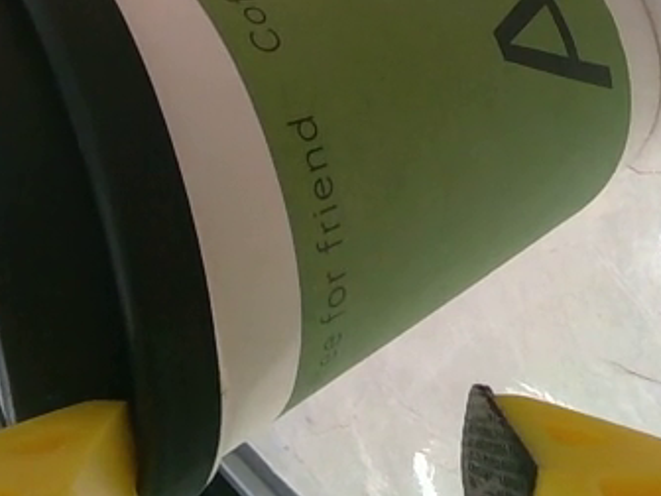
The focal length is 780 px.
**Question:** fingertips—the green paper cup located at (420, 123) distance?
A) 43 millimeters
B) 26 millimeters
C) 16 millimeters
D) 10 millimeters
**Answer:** A

